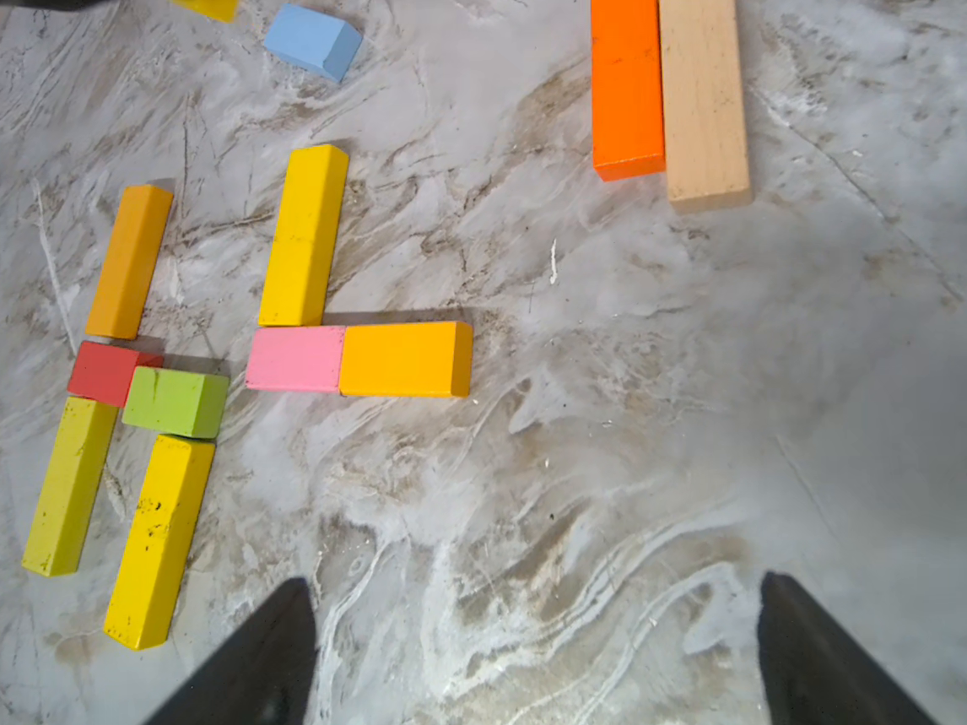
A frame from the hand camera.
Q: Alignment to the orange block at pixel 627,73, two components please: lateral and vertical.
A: Right 0.034 m, up 0.055 m.
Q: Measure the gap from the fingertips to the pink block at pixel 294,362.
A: 0.209 m.
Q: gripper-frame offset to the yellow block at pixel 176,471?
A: Left 0.183 m, down 0.118 m, forward 0.151 m.
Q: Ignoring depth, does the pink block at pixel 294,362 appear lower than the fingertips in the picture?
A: No.
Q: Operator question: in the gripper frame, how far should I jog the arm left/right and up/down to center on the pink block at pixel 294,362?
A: Left 0.117 m, down 0.063 m.
